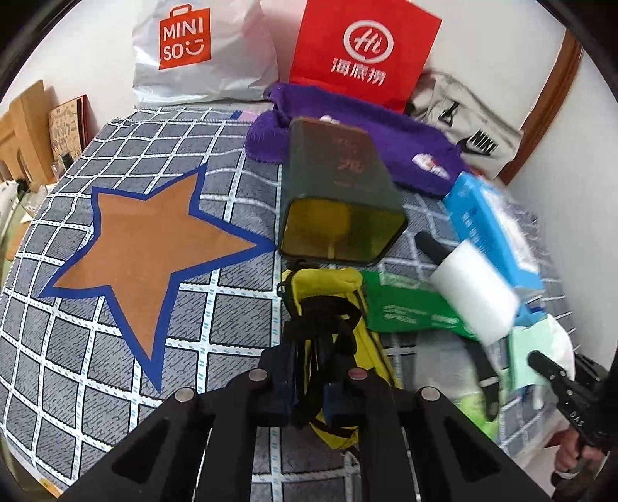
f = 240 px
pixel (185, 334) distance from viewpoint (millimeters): 127
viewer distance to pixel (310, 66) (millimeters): 297
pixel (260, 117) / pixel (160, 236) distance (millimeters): 157
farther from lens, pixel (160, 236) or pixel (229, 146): pixel (229, 146)
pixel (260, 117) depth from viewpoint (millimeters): 209
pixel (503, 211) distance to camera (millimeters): 207
